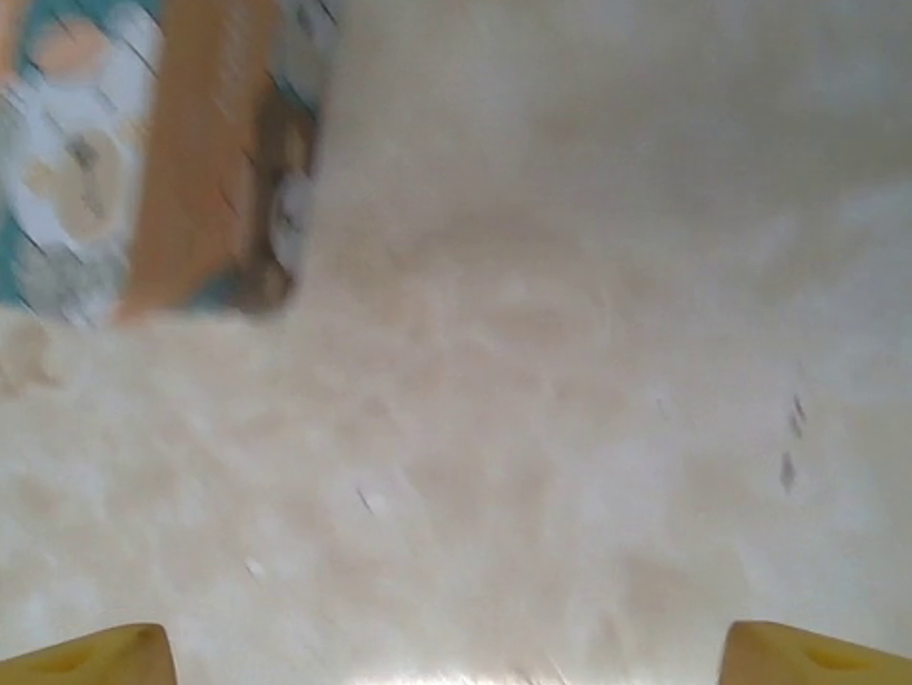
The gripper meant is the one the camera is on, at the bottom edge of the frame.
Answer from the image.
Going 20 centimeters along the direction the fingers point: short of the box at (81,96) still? No.
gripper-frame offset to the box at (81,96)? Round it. Move the gripper 8 centimeters to the left, 6 centimeters up and 11 centimeters forward.
